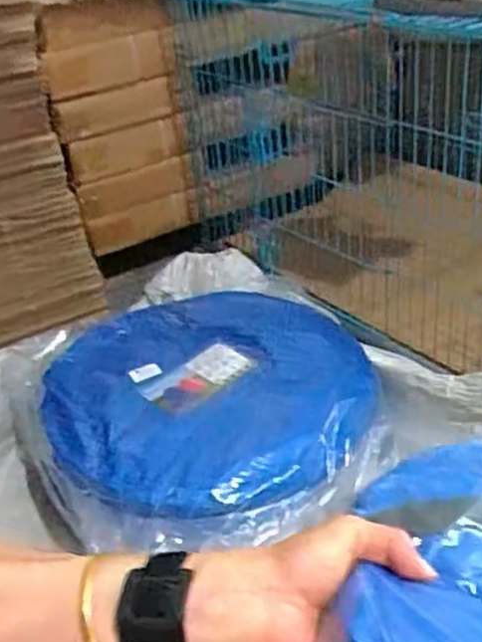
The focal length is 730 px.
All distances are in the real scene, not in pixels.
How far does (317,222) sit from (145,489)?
913 mm

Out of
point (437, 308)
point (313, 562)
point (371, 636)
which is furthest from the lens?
point (437, 308)

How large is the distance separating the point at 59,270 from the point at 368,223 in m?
0.718

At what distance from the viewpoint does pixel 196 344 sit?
51.40 inches

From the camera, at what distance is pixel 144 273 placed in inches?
72.23

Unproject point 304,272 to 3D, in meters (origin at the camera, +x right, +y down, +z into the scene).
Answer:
(0.138, -0.106, 1.605)

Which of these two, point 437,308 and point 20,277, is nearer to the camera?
point 20,277

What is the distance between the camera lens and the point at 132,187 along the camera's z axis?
1713 mm

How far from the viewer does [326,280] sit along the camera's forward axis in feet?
5.200

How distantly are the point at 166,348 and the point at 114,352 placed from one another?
0.092m

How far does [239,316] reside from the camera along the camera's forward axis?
1353 mm

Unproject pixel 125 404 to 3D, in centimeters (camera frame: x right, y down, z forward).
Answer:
(-18.1, 13.3, 116.8)

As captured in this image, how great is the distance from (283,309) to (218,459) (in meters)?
0.399

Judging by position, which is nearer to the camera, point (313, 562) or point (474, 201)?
point (313, 562)

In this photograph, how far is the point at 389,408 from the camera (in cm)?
113.0

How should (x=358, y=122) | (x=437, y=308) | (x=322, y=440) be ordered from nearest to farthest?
(x=322, y=440)
(x=437, y=308)
(x=358, y=122)

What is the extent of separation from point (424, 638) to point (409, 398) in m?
0.839

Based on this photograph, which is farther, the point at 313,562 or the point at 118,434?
the point at 118,434

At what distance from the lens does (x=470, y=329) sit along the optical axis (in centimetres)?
146.8

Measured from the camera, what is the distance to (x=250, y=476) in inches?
39.89

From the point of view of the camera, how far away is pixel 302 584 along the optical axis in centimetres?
37.7

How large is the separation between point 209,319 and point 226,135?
54.6 cm

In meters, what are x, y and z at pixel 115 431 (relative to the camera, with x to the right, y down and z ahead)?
(-0.186, 0.164, 1.093)
